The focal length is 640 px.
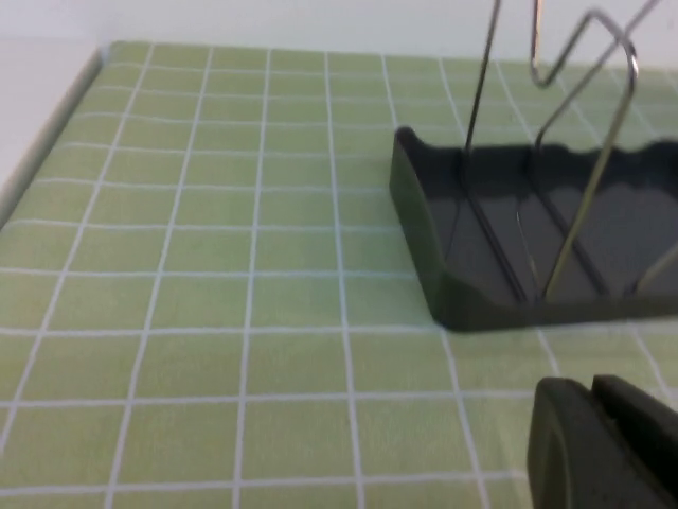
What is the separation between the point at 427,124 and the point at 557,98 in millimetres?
127

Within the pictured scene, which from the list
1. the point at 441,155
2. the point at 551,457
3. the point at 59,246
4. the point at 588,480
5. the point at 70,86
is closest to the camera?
the point at 588,480

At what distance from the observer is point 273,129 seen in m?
0.483

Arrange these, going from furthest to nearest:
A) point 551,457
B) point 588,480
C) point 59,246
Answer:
point 59,246 > point 551,457 > point 588,480

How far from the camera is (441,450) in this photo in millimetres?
279

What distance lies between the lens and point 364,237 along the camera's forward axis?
0.390 metres

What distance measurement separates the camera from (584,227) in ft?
1.333

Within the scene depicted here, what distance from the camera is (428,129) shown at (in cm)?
49.3

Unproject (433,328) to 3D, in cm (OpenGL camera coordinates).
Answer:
(5.1, -3.4, -33.4)

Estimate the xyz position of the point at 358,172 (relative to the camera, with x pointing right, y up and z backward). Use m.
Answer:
(0.016, 0.063, -0.444)

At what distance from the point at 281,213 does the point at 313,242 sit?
0.034m

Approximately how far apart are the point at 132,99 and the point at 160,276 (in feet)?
0.700

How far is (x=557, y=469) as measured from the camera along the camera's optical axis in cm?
9.5

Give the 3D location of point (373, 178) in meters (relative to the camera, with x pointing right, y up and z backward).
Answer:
(0.026, 0.058, -0.439)

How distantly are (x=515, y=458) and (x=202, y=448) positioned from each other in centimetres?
13.4

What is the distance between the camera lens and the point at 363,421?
0.289 meters

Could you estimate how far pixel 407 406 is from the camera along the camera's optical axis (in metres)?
0.295

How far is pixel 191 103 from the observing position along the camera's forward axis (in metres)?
0.509

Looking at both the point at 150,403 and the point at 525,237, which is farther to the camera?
the point at 525,237

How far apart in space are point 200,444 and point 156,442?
19 mm

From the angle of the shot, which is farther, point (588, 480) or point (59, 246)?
point (59, 246)

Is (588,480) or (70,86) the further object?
(70,86)

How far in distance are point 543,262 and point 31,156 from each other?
34.9 centimetres
